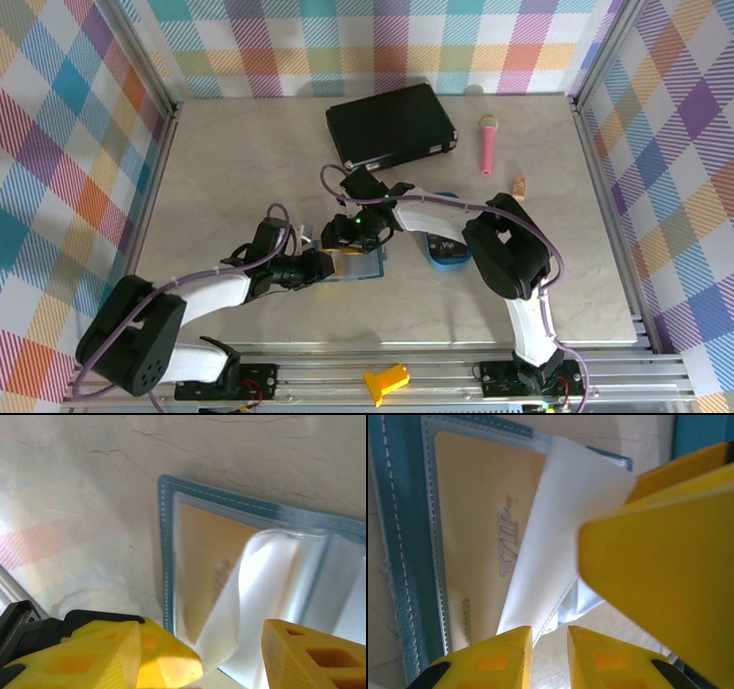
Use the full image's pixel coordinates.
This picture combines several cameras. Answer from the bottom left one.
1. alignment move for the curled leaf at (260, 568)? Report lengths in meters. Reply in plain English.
0.024 m to the right and 0.015 m up, roughly.
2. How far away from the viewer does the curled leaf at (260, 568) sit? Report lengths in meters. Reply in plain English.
I'd say 0.104 m.
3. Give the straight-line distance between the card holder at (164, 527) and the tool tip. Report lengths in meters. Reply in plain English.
The fingertips are 0.065 m from the card holder at (164, 527).
